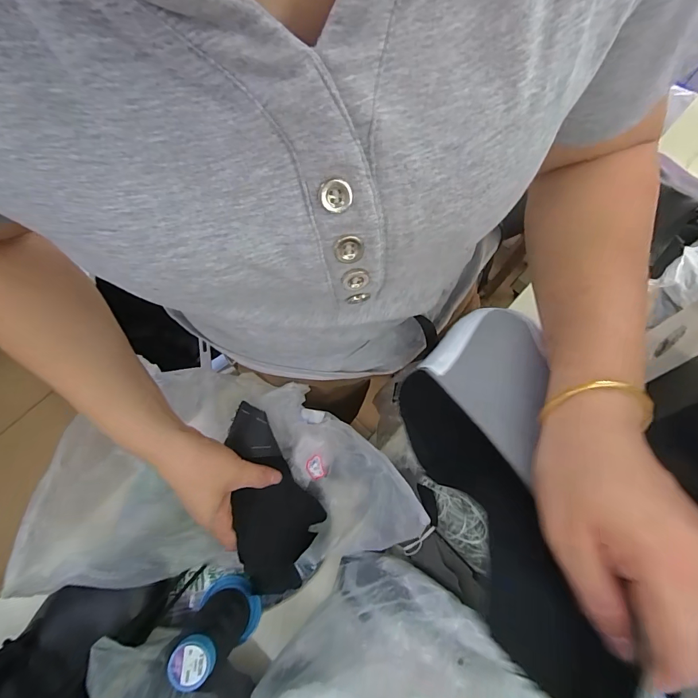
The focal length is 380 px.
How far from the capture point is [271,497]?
407 mm

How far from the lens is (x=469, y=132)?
0.138 metres

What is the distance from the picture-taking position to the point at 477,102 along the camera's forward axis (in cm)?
13.4

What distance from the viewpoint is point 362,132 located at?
0.132 metres

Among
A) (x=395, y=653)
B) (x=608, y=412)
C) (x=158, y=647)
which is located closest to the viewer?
(x=608, y=412)

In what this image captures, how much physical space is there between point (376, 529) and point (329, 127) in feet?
1.183

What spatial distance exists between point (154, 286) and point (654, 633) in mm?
261

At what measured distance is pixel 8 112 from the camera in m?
0.120

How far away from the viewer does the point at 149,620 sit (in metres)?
0.356

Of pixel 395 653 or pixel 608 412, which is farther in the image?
pixel 395 653

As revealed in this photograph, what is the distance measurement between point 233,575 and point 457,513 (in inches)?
9.72

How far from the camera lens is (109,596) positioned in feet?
1.164

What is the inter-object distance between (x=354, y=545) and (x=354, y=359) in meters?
0.188

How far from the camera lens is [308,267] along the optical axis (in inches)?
6.43

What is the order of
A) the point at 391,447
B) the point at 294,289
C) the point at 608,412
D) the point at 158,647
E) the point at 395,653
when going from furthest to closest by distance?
the point at 391,447
the point at 158,647
the point at 395,653
the point at 608,412
the point at 294,289

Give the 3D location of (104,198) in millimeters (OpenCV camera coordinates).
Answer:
(-86, -53, 135)

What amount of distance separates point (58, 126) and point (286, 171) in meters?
0.072

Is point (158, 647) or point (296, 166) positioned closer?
point (296, 166)

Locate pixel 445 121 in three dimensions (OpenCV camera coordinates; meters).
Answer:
(0.034, -0.081, 0.136)

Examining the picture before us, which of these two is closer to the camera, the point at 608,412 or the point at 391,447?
the point at 608,412

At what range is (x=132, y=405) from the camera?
0.312 meters

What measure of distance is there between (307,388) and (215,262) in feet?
0.861

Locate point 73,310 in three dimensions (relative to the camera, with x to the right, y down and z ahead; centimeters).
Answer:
(-22.1, -3.1, 30.8)
